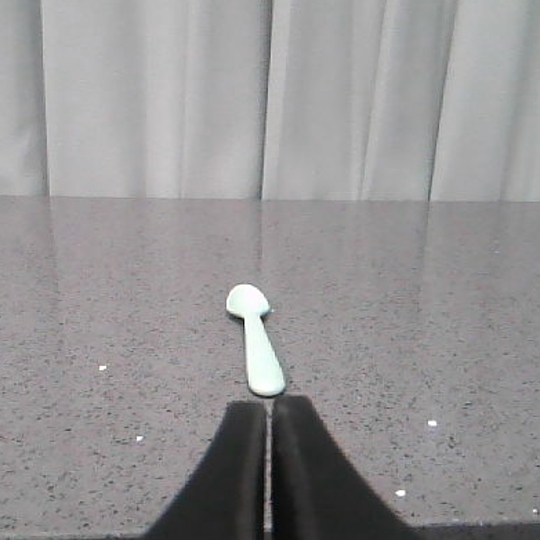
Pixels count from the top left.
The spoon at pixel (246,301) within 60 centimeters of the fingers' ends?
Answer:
yes
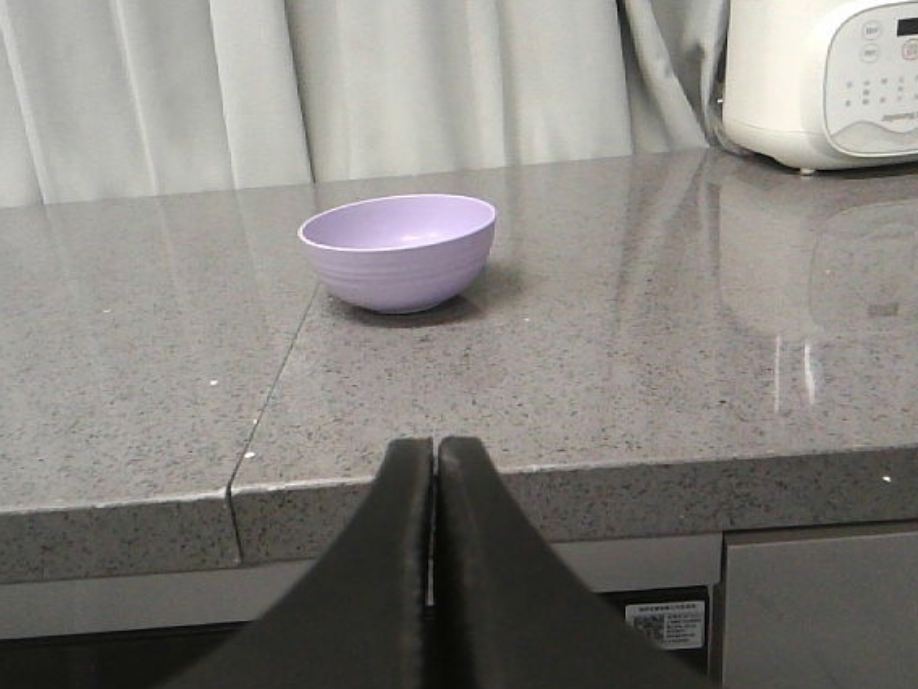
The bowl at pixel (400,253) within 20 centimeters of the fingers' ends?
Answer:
no
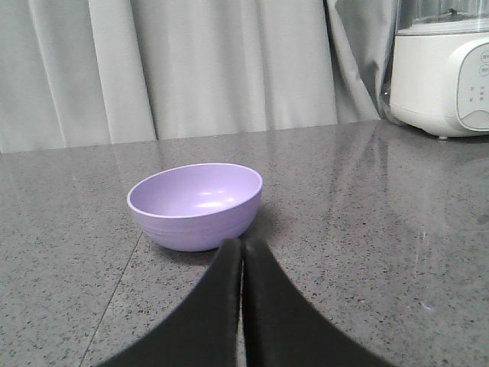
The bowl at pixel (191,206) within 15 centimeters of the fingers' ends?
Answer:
no
